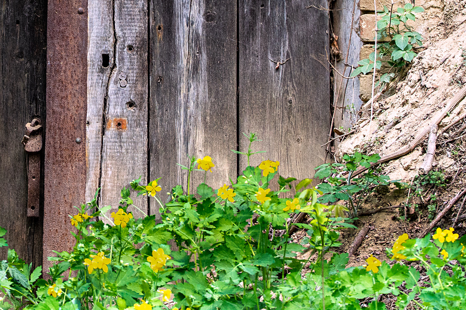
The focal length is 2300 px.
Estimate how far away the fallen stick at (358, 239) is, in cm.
626.8
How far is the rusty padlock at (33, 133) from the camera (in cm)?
664.9
